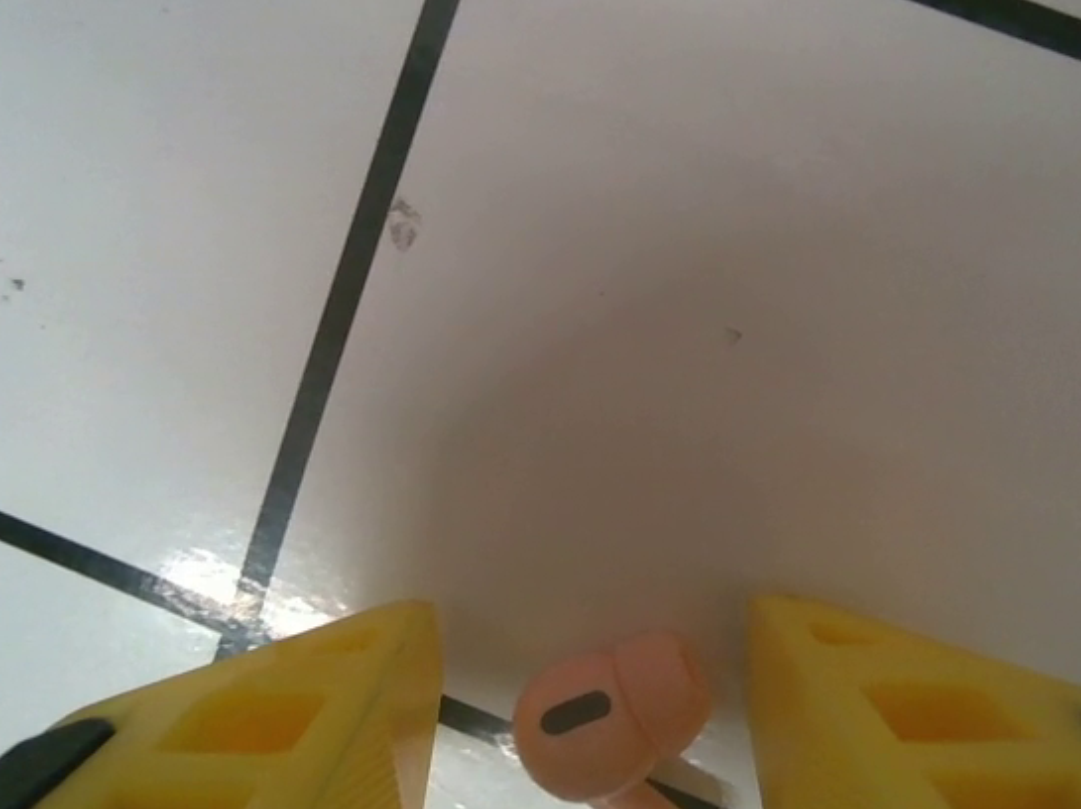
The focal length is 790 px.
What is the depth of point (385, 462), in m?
0.096
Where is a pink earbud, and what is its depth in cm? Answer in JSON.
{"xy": [601, 716], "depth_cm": 8.8}
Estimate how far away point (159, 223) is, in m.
0.095
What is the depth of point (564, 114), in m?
0.089
